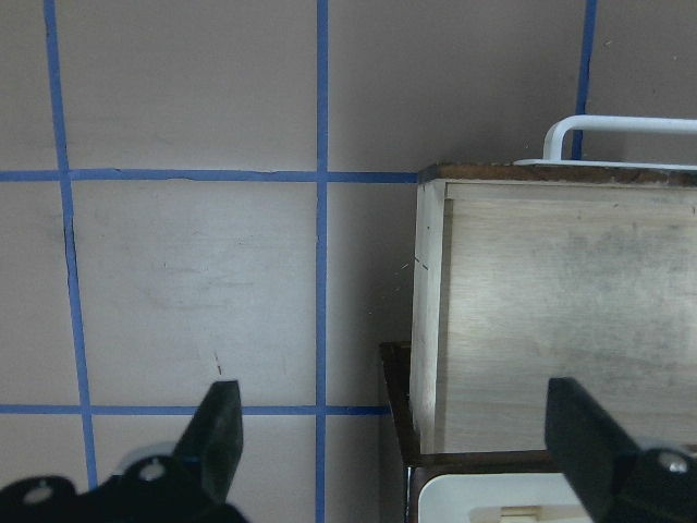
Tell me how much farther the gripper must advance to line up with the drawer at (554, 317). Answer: The drawer at (554, 317): 21.7 centimeters.
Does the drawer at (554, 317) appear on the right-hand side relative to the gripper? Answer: yes
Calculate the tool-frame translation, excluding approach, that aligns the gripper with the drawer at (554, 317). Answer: Move 13.0 centimeters right and 4.9 centimeters down.
